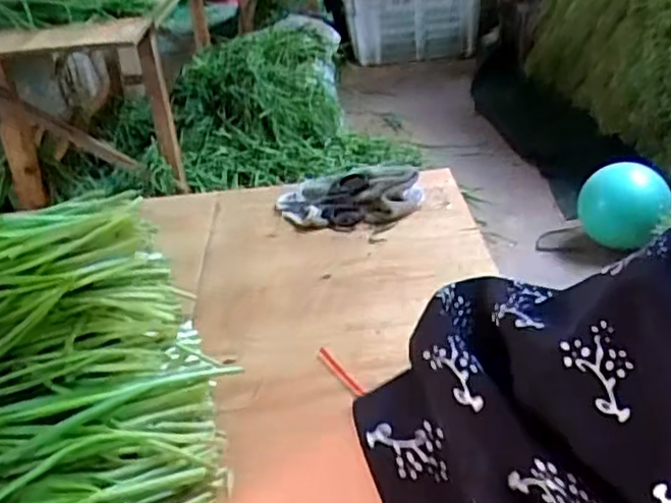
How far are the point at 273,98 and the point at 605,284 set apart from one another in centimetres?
209.9

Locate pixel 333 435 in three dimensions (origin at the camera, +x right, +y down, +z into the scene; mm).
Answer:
(-1, 141, 532)

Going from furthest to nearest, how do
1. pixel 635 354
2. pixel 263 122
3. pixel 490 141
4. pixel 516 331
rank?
pixel 490 141
pixel 263 122
pixel 516 331
pixel 635 354

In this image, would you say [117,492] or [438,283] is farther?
[438,283]

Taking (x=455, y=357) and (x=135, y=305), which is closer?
(x=455, y=357)

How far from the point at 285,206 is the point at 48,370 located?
1.372ft

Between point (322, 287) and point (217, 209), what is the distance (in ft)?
0.873

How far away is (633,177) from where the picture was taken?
184.7 centimetres

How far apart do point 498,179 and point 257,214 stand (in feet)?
5.626

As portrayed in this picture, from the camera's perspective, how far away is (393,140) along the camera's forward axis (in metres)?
2.925

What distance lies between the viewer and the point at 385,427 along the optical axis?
23.8cm

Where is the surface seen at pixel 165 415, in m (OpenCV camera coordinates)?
(-0.122, 0.118, 0.505)

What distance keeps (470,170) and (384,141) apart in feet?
1.661

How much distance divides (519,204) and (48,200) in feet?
4.607

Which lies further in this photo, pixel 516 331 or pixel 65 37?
pixel 65 37

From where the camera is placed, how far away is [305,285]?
0.715 meters

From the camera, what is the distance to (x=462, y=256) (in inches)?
29.75

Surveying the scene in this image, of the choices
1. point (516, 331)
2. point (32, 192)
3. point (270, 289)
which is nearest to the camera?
point (516, 331)

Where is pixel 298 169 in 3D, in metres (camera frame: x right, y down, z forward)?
(-0.118, -0.266, 2.262)

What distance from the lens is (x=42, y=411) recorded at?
48.3 centimetres

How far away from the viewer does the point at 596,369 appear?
0.203m

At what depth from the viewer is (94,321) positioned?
20.97 inches

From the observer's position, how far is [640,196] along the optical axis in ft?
6.103
